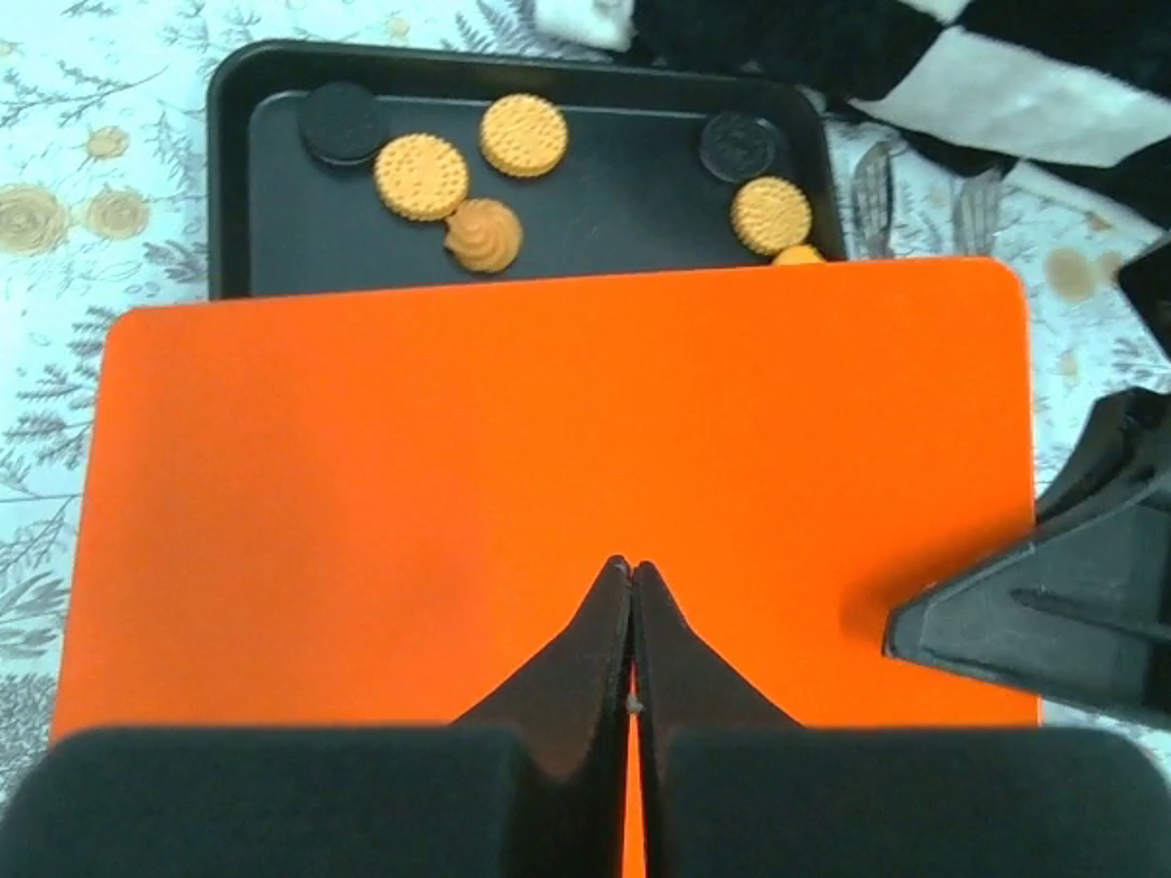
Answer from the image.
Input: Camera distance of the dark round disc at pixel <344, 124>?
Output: I'd say 0.444 meters.
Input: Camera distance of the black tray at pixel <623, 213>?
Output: I'd say 0.482 meters.
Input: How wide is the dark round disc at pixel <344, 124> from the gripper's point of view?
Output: Just about 0.045 meters.
